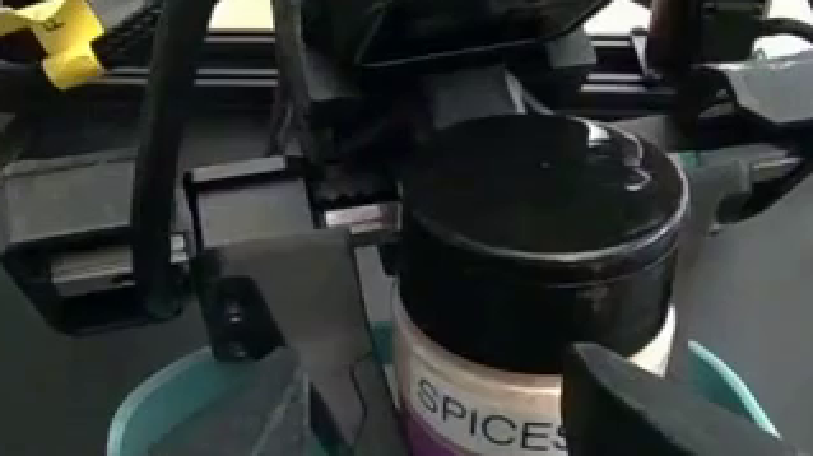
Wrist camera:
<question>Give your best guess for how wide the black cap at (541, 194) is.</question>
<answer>4.0 centimetres.</answer>
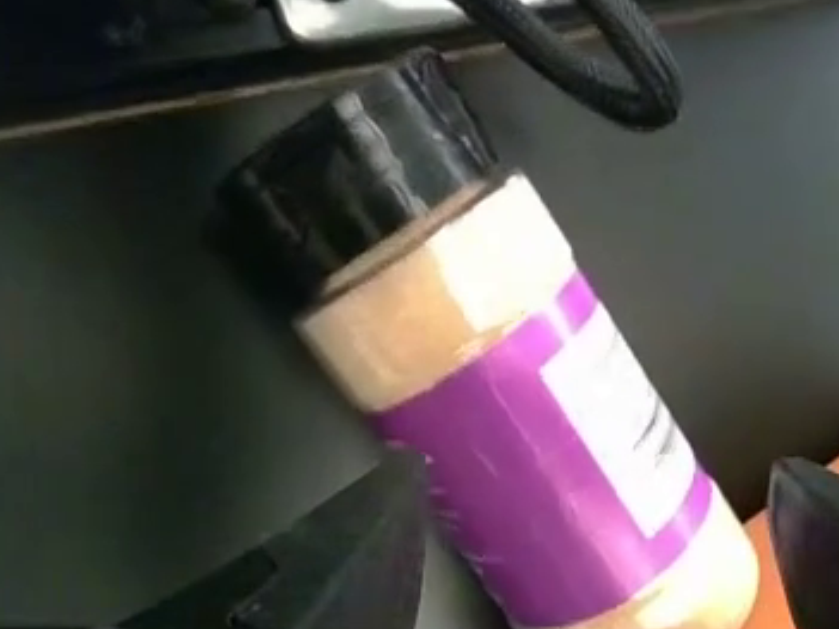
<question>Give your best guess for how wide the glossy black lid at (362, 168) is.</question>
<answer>2.3 centimetres.</answer>
